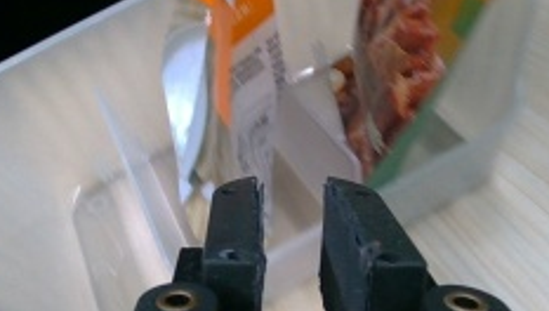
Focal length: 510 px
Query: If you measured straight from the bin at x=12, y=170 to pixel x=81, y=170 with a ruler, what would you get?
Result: Around 4.7 cm.
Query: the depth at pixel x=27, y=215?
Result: Around 24.9 cm.
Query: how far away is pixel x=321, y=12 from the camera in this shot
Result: Around 31.1 cm.
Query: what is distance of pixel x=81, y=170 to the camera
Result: Around 29.7 cm.
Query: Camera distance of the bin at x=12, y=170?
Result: Around 25.5 cm.
